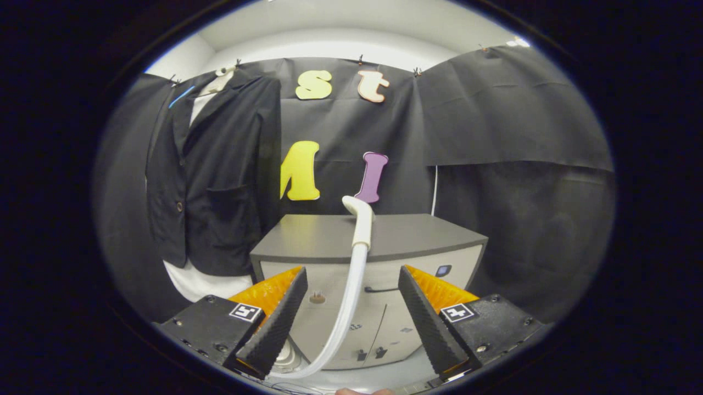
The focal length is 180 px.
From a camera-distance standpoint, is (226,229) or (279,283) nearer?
(279,283)

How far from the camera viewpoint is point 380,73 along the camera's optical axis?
80.8 cm

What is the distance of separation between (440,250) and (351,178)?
644 mm

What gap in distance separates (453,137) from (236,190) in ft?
2.75

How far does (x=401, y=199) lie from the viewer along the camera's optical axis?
3.184 feet

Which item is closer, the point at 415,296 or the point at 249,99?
the point at 415,296

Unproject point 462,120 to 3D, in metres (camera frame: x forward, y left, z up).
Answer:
(0.597, -0.467, 0.402)

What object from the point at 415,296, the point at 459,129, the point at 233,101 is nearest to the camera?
the point at 415,296

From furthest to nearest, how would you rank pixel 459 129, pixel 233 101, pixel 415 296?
pixel 459 129, pixel 233 101, pixel 415 296

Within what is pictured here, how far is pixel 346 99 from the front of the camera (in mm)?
801

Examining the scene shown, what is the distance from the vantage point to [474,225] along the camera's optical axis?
69.2cm

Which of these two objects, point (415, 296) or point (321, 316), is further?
point (321, 316)

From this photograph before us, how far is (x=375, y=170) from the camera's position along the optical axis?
928 millimetres

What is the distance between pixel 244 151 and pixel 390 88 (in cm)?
95.3

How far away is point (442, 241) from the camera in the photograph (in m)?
0.35

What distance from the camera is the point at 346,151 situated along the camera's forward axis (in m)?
0.85

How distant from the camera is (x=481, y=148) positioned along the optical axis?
0.54m

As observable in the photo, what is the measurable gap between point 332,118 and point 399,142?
0.40 metres

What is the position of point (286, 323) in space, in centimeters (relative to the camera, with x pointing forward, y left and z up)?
(7.2, 4.1, -8.4)

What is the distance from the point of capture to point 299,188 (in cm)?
76.9

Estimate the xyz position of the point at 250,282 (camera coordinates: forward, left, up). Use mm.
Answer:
(319, 252, -227)

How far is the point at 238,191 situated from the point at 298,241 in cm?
17.7

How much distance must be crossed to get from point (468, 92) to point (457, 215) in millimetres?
704
